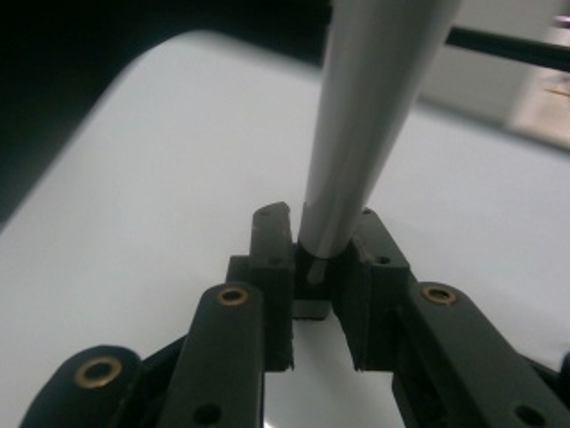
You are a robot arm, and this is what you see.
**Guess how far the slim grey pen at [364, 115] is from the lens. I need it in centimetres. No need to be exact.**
5cm.

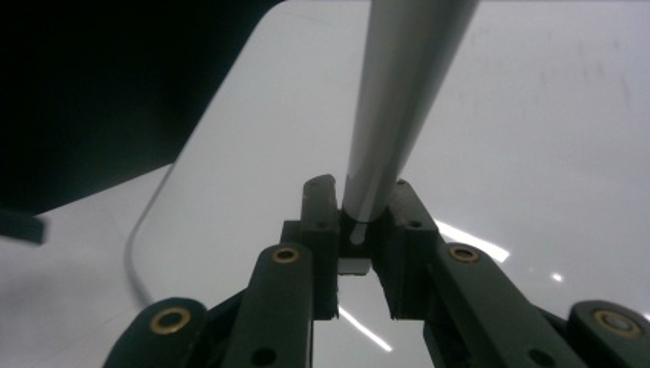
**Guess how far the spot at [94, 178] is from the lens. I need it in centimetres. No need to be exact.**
49cm.

